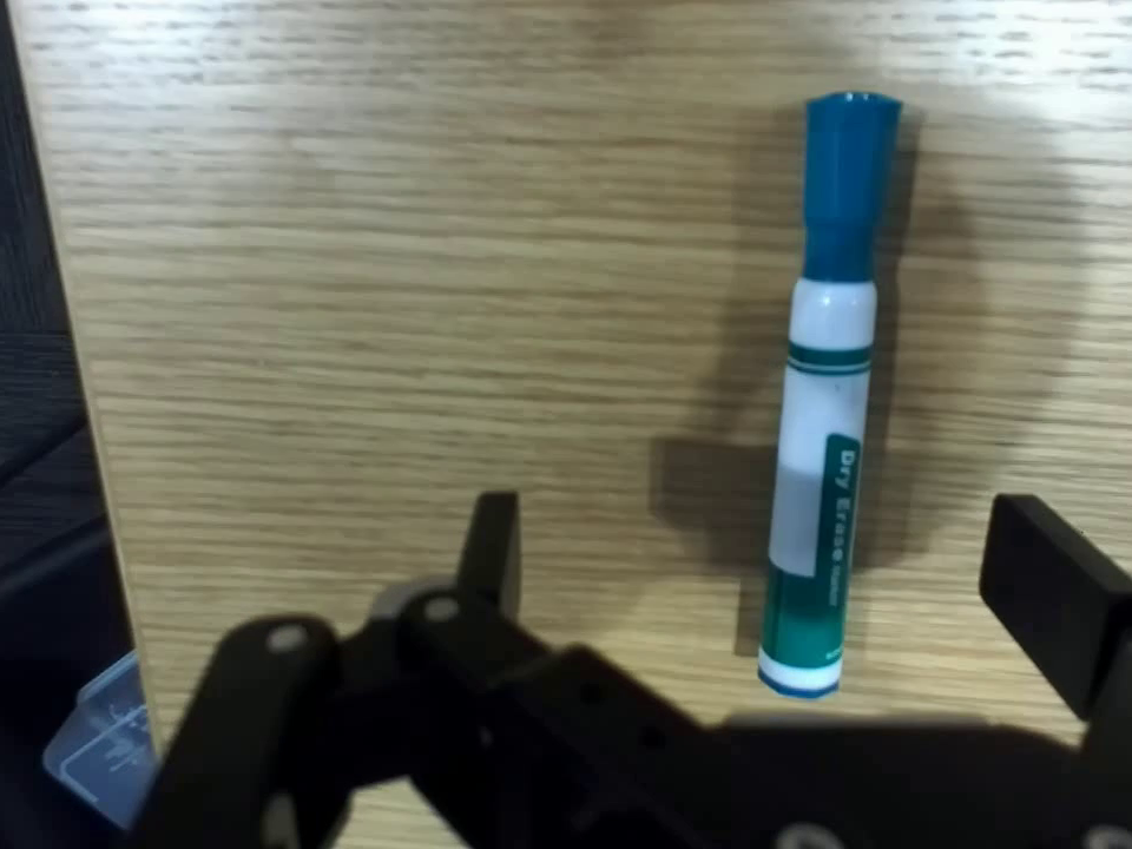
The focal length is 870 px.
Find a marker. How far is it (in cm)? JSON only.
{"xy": [849, 119], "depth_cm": 16.2}
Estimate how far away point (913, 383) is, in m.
0.20
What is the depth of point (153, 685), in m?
0.24
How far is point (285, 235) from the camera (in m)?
0.20
